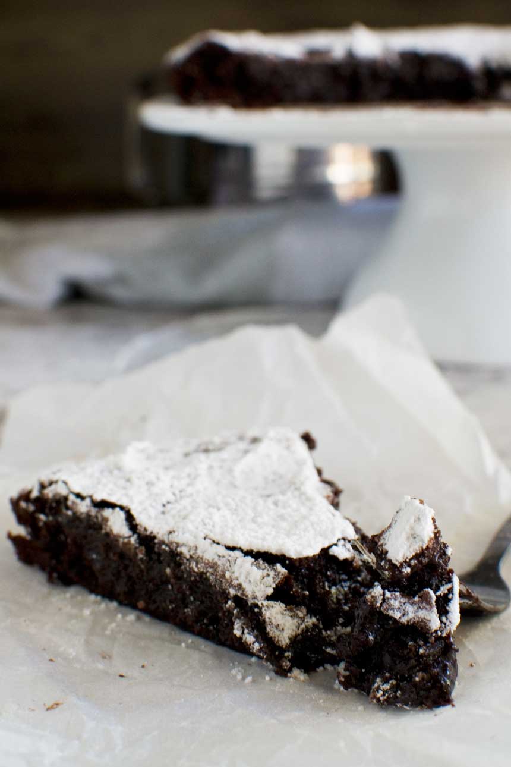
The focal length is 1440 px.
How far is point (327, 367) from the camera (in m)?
0.485
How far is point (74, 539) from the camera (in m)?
0.376
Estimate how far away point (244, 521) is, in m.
0.353
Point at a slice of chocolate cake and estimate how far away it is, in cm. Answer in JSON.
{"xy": [249, 558], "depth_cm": 34.3}
